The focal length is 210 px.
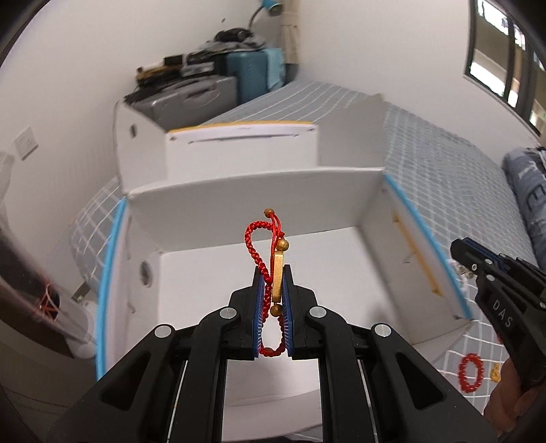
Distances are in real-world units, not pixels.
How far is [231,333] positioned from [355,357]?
0.145ft

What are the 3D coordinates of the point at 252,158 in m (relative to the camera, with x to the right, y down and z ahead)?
(-0.040, -0.139, 0.431)

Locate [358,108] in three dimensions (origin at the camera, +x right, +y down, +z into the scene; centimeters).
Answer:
(14.5, -19.2, 28.8)

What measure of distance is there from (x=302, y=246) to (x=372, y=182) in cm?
13.8

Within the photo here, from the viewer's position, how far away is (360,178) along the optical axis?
10.03 inches

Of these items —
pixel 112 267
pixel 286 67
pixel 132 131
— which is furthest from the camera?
pixel 286 67

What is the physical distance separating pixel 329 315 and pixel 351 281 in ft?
0.73

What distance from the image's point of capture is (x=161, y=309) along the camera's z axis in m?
0.23

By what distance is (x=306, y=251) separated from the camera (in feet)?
0.99

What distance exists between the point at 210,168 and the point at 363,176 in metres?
0.30

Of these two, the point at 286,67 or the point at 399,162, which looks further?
the point at 286,67

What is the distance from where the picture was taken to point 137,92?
537 millimetres

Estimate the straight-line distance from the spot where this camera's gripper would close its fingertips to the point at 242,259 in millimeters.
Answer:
165

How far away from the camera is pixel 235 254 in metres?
0.29

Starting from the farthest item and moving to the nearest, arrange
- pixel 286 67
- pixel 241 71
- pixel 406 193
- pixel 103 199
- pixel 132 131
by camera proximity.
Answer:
1. pixel 286 67
2. pixel 241 71
3. pixel 406 193
4. pixel 103 199
5. pixel 132 131

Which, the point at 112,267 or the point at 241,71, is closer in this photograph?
the point at 112,267

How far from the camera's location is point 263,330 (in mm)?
227

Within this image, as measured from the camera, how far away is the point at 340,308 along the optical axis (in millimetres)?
248

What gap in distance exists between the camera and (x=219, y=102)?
73.7cm

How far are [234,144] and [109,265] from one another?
349mm

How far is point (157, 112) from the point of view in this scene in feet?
1.74

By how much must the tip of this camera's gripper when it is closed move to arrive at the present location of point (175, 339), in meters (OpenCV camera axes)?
(-0.034, 0.007, -0.069)

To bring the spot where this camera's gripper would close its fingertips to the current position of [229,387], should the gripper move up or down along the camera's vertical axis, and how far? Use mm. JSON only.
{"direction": "down", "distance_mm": 148}

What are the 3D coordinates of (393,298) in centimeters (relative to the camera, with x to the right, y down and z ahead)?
(17.7, 10.7, 25.3)

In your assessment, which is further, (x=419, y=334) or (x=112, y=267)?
(x=419, y=334)

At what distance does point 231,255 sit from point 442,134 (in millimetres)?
1169

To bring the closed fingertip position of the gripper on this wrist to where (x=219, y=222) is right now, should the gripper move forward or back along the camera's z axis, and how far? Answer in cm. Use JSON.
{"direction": "forward", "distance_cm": 13.1}
